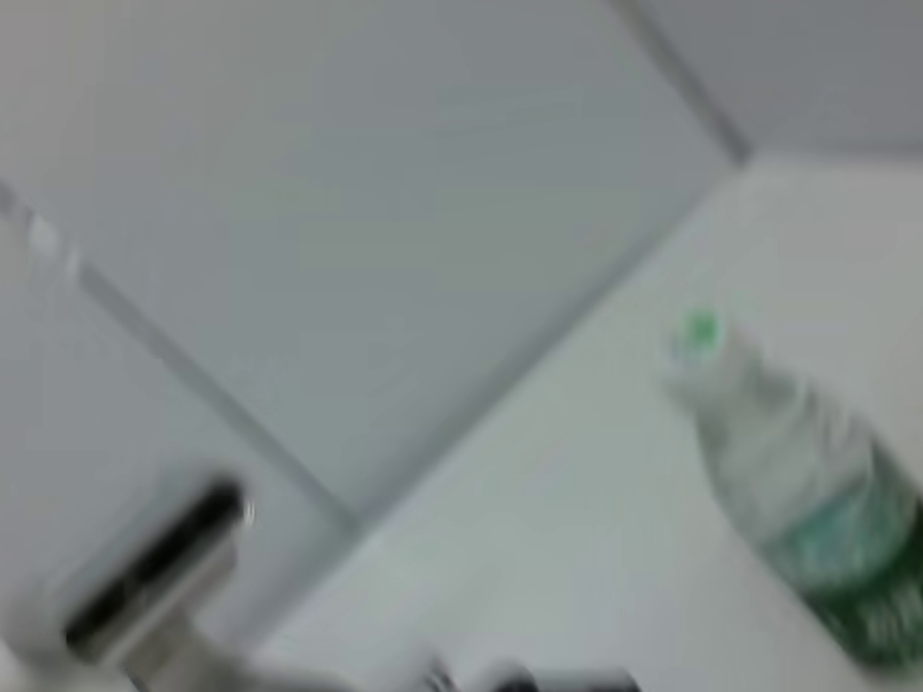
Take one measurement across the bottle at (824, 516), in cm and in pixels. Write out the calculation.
Real size ≈ 5.6 cm
Opposite edges: (770, 565), (891, 457)
Size in pixels = √((891 - 770)² + (565 - 457)²) = 162 px
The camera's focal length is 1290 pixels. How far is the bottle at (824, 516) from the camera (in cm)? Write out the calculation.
Depth = focal length · real size / size in pixels = 1290 · 5.6 / 162 = 44.6 cm
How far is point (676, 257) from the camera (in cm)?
93.4
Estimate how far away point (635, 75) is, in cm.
94.8
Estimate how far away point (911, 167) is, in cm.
80.9
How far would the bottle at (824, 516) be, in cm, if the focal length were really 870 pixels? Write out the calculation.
Depth = focal length · real size / size in pixels = 870 · 5.6 / 162 = 30.1 cm
